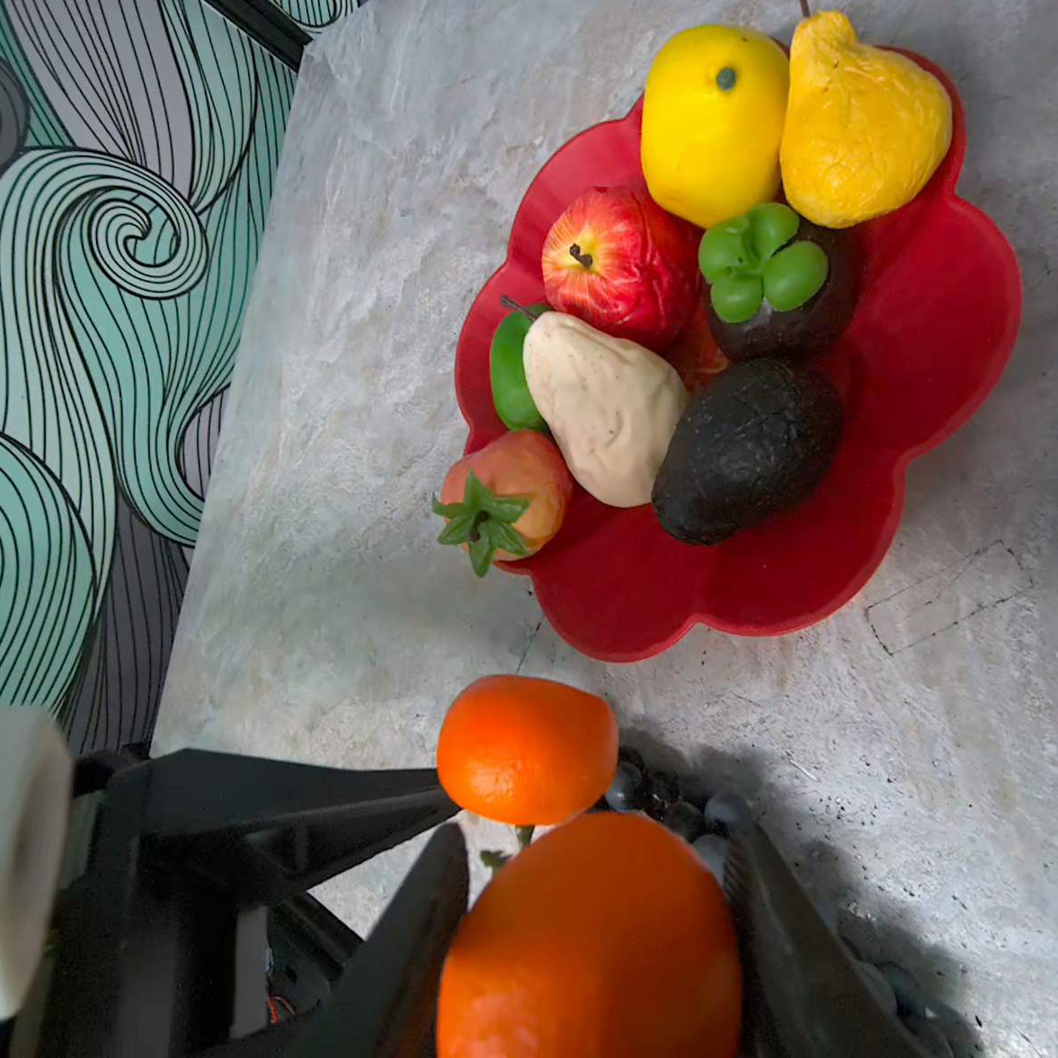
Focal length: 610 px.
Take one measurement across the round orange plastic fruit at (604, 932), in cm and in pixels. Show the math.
Physical size ≈ 3.7 cm
Edges: (456, 932), (735, 932)
Size in pixels = 735 - 456 = 279 px
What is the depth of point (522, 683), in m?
0.142
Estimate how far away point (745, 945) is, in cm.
8.2
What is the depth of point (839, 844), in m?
0.233
